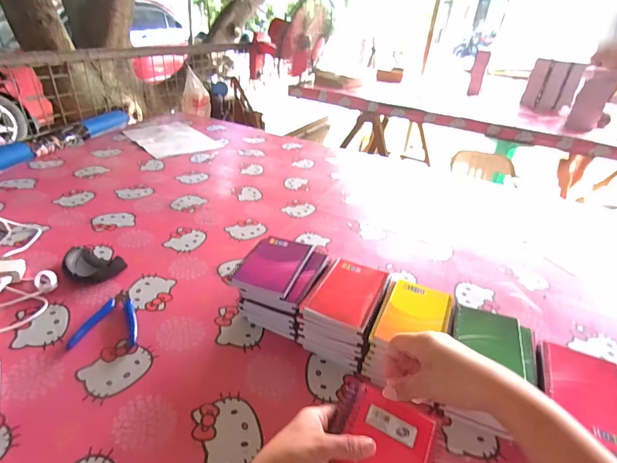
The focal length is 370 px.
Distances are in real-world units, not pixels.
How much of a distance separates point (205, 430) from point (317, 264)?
275mm

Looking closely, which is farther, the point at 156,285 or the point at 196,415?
the point at 156,285

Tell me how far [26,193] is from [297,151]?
72.9cm

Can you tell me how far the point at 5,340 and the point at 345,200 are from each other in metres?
0.706

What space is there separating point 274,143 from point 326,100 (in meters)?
1.054

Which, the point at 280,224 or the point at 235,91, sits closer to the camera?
the point at 280,224

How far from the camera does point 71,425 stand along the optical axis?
403 millimetres

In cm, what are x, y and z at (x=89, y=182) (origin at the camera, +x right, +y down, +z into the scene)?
(-54.1, -12.1, 90.5)

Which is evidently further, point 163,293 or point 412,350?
point 163,293

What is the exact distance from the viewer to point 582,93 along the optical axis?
181.0cm

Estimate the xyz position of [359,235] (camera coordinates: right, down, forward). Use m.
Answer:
(0.109, 0.009, 0.789)

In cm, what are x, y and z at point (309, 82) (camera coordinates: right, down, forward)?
(0.5, -98.8, 244.0)

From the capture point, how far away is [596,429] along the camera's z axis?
14.69 inches

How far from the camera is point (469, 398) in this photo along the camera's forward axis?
30.7cm

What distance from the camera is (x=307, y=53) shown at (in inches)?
69.50

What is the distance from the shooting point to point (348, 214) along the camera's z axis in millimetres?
867

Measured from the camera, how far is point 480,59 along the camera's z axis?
2382mm

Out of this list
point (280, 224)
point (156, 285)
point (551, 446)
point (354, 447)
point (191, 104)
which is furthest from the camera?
point (191, 104)

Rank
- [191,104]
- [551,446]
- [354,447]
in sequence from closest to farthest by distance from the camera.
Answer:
1. [551,446]
2. [354,447]
3. [191,104]

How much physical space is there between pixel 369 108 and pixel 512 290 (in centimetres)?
165.4

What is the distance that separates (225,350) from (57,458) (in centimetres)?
20.6

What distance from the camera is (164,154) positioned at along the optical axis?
1100 mm

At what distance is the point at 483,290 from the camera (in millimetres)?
659
